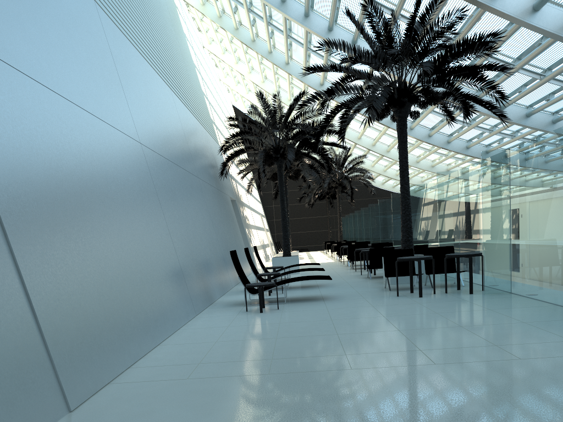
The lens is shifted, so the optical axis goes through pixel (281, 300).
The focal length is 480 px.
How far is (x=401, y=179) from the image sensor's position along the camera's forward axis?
12110 mm

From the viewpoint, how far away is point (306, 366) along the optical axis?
494 centimetres

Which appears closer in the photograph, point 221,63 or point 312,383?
point 312,383

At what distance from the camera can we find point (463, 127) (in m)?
21.4

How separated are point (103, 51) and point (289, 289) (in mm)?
6746

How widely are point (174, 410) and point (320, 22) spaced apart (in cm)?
1694

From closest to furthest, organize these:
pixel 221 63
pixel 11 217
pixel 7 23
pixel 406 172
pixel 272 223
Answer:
pixel 11 217 < pixel 7 23 < pixel 406 172 < pixel 221 63 < pixel 272 223

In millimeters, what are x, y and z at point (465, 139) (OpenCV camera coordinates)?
(8881, -7723, 23078)

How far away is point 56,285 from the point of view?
4.39 metres

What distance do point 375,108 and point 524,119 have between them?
31.8ft

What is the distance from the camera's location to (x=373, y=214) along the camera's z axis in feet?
74.9

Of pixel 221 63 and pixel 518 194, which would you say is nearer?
pixel 518 194

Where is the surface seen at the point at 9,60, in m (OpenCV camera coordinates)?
(-2.69, -2.37, 4.75)

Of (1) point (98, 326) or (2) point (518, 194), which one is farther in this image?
(2) point (518, 194)

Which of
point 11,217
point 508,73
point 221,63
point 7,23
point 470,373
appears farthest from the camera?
point 221,63

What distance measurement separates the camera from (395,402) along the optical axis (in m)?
3.73

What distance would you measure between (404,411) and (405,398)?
0.28 metres

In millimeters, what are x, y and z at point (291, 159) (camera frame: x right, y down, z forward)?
(340, -4705, 16040)

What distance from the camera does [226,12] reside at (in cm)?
2270

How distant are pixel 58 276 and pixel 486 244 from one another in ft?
24.4

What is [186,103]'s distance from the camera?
15467 millimetres

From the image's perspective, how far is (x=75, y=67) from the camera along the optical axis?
6.48 m

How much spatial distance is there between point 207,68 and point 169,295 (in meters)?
23.1
